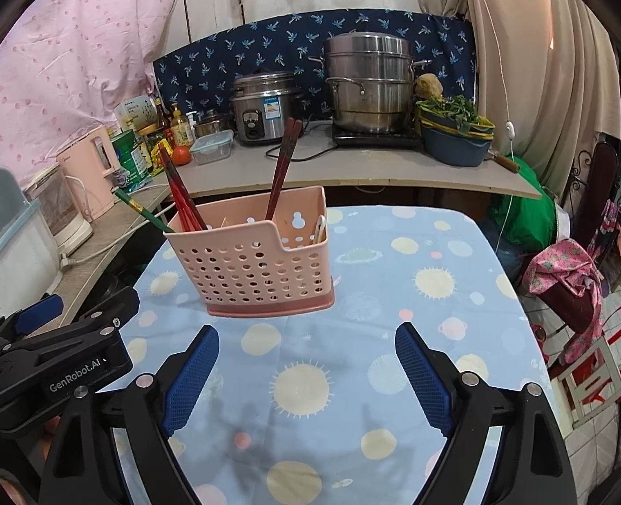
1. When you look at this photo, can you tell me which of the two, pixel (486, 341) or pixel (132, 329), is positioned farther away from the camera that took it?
Pixel (132, 329)
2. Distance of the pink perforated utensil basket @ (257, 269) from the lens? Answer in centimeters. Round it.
28cm
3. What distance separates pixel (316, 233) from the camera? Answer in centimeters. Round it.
30cm
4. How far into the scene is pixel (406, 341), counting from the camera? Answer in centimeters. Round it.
10cm
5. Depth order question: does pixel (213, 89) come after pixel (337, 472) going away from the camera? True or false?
True
